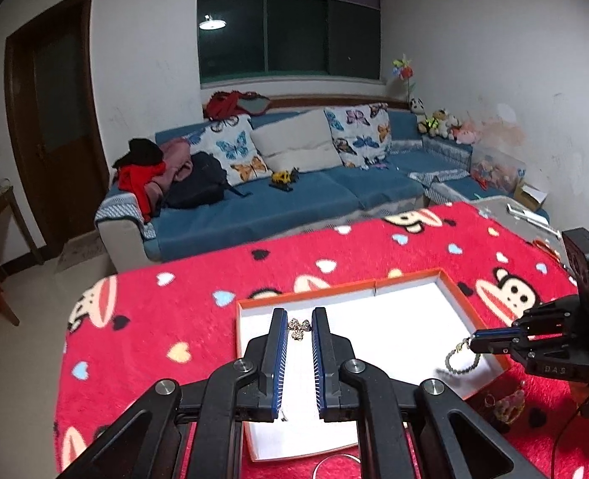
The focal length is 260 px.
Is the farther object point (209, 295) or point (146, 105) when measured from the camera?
point (146, 105)

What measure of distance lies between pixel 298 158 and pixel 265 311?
1.471 m

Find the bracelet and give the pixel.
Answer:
(463, 361)

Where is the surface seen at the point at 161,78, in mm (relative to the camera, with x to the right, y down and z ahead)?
(-910, -1102, 1341)

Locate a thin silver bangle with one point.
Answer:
(337, 477)

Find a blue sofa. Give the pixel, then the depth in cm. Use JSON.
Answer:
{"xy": [280, 195], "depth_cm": 135.5}

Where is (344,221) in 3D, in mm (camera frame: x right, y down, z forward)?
(259, -95, 1331)

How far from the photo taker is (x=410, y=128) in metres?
2.025

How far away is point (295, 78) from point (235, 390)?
8.425ft

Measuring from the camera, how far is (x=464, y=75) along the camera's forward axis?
1543 mm

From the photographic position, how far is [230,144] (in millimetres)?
1522

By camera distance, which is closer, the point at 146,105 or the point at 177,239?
the point at 177,239

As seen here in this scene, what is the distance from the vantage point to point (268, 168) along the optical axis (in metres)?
1.624

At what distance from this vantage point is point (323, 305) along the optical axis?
0.336 metres

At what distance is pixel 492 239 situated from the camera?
1.494ft

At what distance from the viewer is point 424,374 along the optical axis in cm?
24.3

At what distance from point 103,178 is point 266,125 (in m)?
1.286

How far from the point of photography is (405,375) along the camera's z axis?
0.246 m

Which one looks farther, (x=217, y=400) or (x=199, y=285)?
(x=199, y=285)

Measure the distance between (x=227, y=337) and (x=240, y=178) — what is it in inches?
51.27
